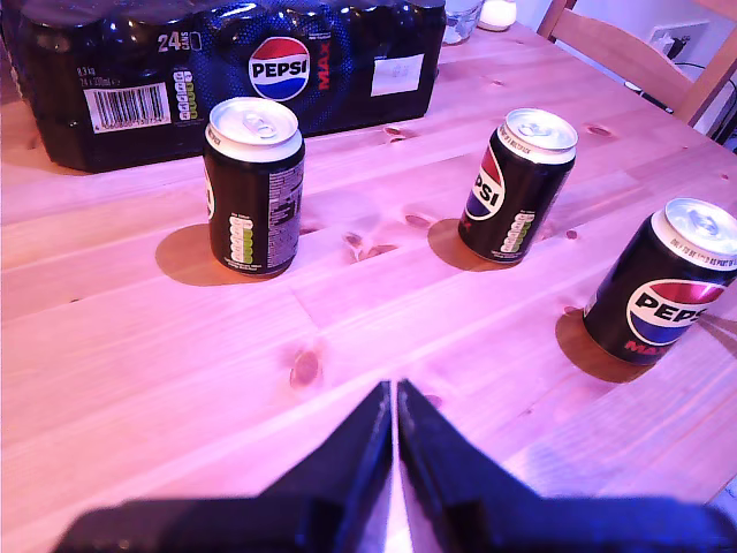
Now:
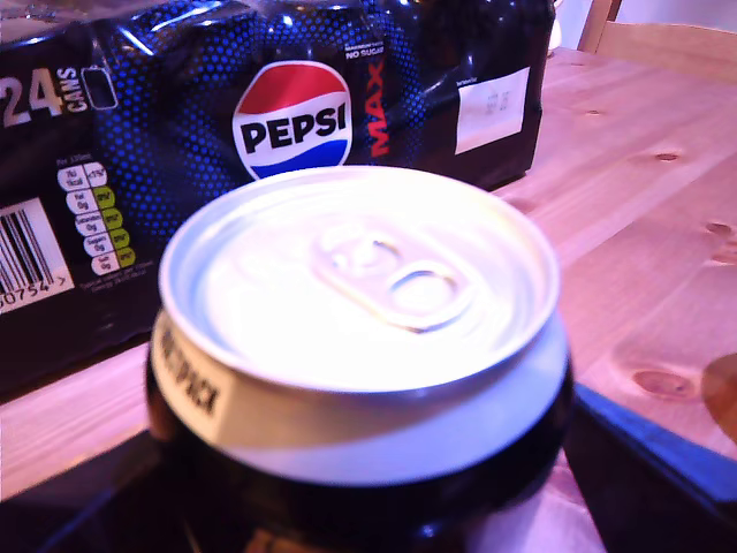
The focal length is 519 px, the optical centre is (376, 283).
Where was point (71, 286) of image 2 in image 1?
[170, 122]
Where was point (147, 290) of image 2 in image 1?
[199, 132]
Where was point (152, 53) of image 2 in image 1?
[218, 28]
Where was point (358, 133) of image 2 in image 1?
[312, 76]
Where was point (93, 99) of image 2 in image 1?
[192, 45]
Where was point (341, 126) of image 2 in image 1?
[303, 71]
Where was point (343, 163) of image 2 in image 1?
[302, 89]
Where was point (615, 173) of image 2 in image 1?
[476, 126]
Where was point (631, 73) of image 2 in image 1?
[551, 57]
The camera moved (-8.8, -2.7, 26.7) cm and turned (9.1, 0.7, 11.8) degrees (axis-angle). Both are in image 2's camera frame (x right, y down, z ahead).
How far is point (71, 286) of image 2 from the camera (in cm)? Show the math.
In image 1: (170, 122)
Lens distortion: small
With the camera's turn undone = (170, 122) rotated by (-9.1, -0.7, -11.8) degrees = (149, 252)
Shift in x = 149 - 71 = 78 px
Pixels from centre = 149 - 376 = -227 px
Depth = (focal length * move right - pixels from centre * move ahead) / shift = (519 * (-8.8) - (-227) * 26.7) / 78 = (-4567.2 - (-6060.9)) / 78 = 1493.7 / 78 = 19.2 cm
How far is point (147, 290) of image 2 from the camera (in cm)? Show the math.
In image 1: (199, 132)
Lens distortion: small
With the camera's turn undone = (199, 132) rotated by (-9.1, -0.7, -11.8) degrees = (179, 256)
Shift in y = 256 - 290 = -34 px
Pixels from centre = 256 - 283 = -27 px
Depth = (focal length * move down - pixels from centre * move ahead) / shift = (519 * (-2.7) - (-27) * 26.7) / (-34) = (-1401.3 - (-720.9)) / (-34) = -680.4 / (-34) = 20.0 cm
